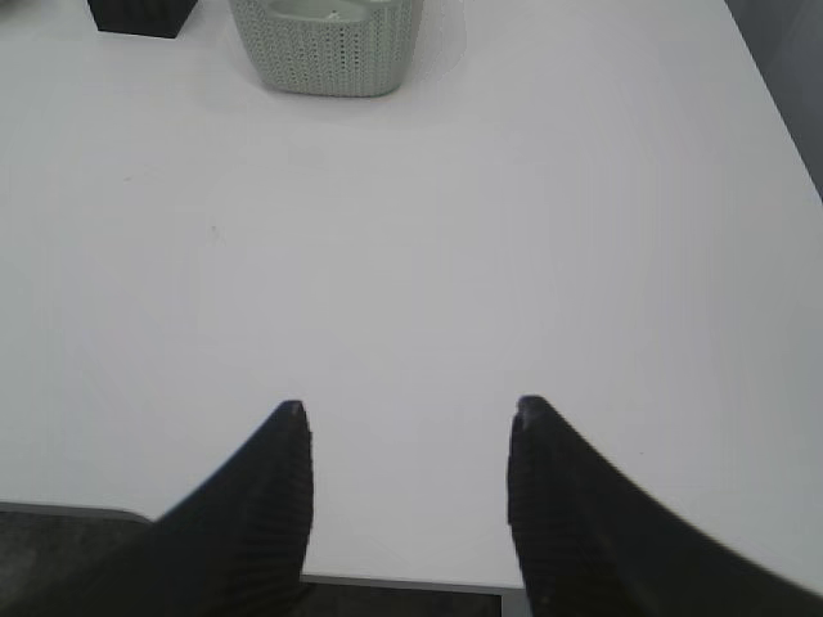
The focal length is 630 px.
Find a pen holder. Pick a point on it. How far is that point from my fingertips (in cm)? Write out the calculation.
Where the fingertips would meet: at (407, 416), depth ≈ 12.1 cm
Pen holder: at (332, 48), depth ≈ 48.3 cm
Ahead = object depth - fingertip depth = 48.3 - 12.1 = 36.2 cm
Right of the fingertips ≈ -6.1 cm
Down from the fingertips ≈ -20.5 cm
Straight-line distance = sqrt(ahead^2 + right^2 + down^2) = sqrt(36.2^2 + (-6.1)^2 + (-20.5)^2) = 42.0 cm
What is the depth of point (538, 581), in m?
0.10
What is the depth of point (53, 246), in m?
0.42
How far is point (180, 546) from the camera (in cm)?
7.2
